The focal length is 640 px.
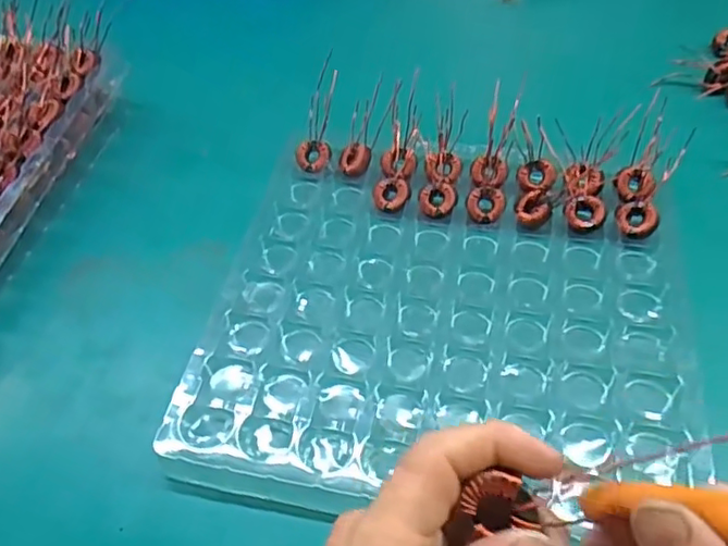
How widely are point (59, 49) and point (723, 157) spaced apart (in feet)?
1.73

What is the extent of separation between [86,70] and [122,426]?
0.31 metres

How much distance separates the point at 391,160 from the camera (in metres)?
0.48

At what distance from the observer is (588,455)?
354mm

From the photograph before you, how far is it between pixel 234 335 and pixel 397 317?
0.345 feet

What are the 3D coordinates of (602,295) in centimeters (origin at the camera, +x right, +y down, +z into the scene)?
(15.2, 1.4, 41.6)

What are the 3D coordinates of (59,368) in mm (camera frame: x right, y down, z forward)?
(-193, 60, 401)

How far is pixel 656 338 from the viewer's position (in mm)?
392

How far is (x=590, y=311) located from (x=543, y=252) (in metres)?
0.05

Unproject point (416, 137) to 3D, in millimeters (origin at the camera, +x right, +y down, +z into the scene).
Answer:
(39, -102, 485)

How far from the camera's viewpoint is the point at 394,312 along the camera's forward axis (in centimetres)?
40.9

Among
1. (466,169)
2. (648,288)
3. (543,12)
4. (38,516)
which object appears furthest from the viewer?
(543,12)

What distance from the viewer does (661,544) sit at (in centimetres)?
19.3

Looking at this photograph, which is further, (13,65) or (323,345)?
(13,65)

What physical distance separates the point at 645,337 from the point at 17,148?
1.461 ft

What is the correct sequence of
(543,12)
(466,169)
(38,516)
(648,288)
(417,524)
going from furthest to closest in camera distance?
(543,12), (466,169), (648,288), (38,516), (417,524)

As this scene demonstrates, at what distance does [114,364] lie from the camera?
1.338ft

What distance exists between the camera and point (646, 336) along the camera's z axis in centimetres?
39.3

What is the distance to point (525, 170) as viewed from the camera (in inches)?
18.77

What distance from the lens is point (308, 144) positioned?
502 millimetres

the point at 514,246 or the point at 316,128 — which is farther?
the point at 316,128

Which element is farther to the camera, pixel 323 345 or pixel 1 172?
pixel 1 172

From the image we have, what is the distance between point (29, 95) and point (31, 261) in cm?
13.5
